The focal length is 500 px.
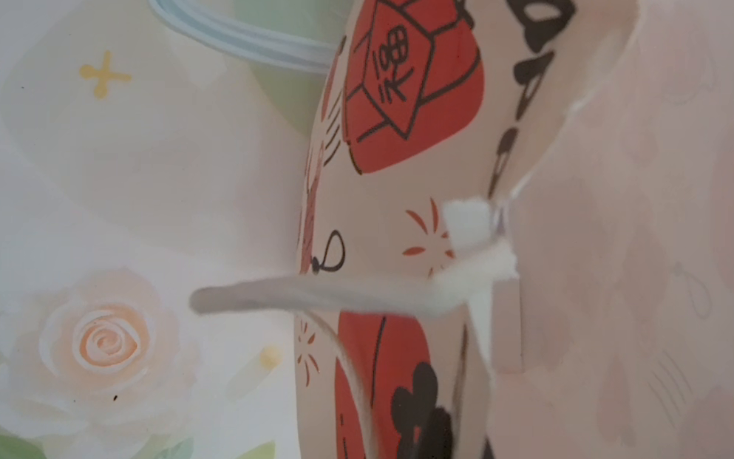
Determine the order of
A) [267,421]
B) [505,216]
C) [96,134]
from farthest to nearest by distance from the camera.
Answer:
[267,421] → [96,134] → [505,216]

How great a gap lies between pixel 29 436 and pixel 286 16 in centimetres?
24.4

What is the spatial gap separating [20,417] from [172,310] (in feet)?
0.272

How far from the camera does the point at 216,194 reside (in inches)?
11.79

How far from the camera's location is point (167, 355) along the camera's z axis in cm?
30.6

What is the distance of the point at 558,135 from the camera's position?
59 mm

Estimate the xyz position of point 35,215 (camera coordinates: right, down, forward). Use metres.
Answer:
(-0.167, -0.010, 0.293)

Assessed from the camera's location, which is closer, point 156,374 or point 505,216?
point 505,216

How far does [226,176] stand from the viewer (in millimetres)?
299

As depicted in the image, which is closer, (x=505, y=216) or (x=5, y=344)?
(x=505, y=216)

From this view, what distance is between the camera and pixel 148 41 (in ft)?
0.945

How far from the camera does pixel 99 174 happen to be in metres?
0.294

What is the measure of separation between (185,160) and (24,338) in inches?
4.43

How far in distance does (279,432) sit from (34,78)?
8.72 inches

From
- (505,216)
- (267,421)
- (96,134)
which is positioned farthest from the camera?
(267,421)

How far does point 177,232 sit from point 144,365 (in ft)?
0.223

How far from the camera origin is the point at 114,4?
28.5 cm

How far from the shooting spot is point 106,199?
29.5cm

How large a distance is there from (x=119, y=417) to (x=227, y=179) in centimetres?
12.9

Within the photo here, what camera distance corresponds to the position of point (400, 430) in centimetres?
10.8

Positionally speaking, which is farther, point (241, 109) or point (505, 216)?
point (241, 109)

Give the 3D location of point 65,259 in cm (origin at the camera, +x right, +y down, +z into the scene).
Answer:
(-15.3, 1.1, 29.7)

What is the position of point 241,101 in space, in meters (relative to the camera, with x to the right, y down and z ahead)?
(-0.070, -0.070, 0.295)
